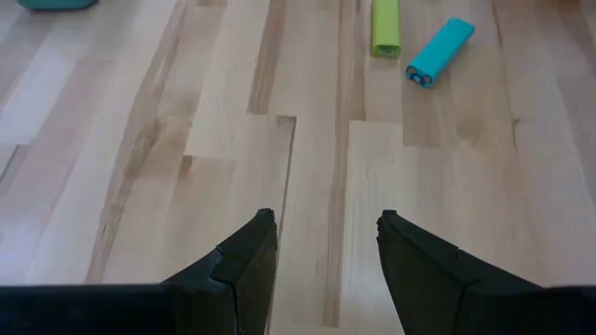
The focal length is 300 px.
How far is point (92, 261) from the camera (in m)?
0.212
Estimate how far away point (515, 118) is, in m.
0.247
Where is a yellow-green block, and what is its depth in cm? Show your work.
Location: (387, 52)
Edges: (372, 29), (399, 29)
Apparent span = 399 - 372 = 27 px
Physical span ≈ 2.3 cm
Distance from the camera = focal length * physical span / apparent span = 300 * 2.3 / 27 = 25.6 cm
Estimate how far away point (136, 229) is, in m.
0.220
